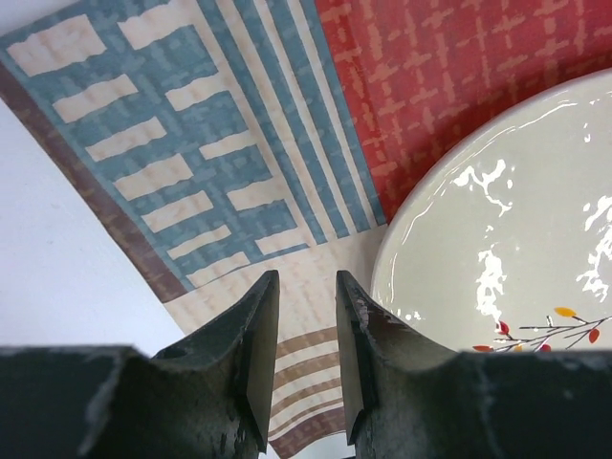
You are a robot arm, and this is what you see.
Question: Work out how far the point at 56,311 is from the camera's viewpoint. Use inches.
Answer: 8.4in

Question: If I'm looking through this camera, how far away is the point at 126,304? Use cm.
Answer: 21.1cm

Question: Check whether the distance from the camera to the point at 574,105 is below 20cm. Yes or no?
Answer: yes

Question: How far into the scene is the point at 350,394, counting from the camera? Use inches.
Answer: 3.7in

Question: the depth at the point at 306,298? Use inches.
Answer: 8.3in

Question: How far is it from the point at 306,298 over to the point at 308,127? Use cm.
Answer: 9.8cm

